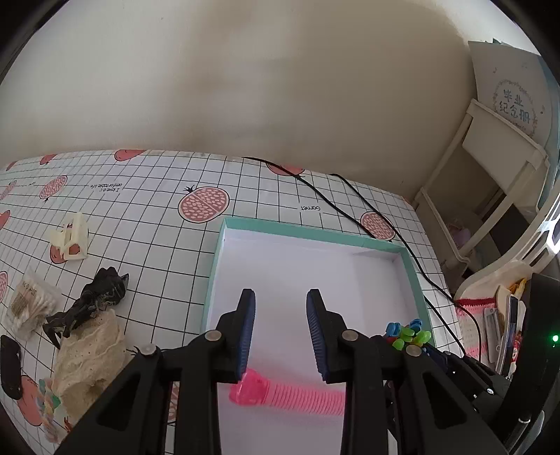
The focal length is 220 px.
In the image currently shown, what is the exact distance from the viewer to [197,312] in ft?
0.581

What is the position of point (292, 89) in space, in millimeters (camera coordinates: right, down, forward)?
(22, -267, 310)

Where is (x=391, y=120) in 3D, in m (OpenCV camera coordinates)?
(0.222, -0.240, 0.337)

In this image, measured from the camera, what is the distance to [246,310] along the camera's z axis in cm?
9.8

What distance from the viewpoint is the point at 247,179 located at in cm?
30.8

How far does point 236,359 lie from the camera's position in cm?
7.1

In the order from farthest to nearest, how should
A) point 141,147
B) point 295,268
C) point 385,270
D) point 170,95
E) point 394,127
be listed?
point 141,147 → point 394,127 → point 170,95 → point 385,270 → point 295,268

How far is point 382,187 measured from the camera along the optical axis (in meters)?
0.467

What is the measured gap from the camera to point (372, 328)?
19.8 centimetres

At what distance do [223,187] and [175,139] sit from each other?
0.213 meters

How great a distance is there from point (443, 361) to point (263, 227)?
0.216 m

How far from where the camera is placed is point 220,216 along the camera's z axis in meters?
0.253

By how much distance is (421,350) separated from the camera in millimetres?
63

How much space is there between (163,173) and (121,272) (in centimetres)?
17.3

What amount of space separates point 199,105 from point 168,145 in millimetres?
116

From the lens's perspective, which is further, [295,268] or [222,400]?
[295,268]

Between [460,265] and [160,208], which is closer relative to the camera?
[160,208]
